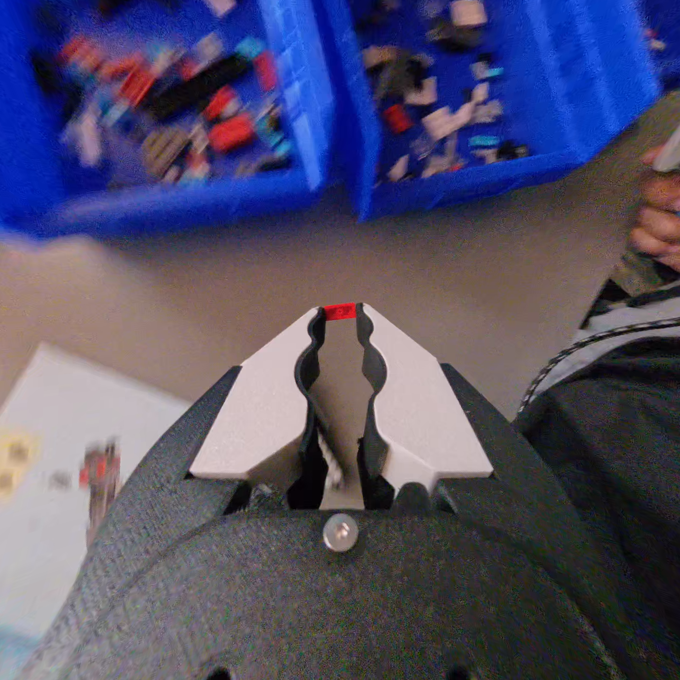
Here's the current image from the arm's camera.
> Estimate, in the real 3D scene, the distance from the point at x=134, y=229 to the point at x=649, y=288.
About 51.5 centimeters
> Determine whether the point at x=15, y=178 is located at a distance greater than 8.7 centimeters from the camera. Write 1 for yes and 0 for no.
1
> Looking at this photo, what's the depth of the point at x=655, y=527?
About 18.6 centimeters
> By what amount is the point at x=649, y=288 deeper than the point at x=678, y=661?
About 15.5 centimeters
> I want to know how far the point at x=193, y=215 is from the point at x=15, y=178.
About 11.2 centimeters
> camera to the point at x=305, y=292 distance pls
About 25.4 centimeters
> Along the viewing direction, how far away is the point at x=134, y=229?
About 20.1 centimeters
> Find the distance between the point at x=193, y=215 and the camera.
About 20.0 centimeters
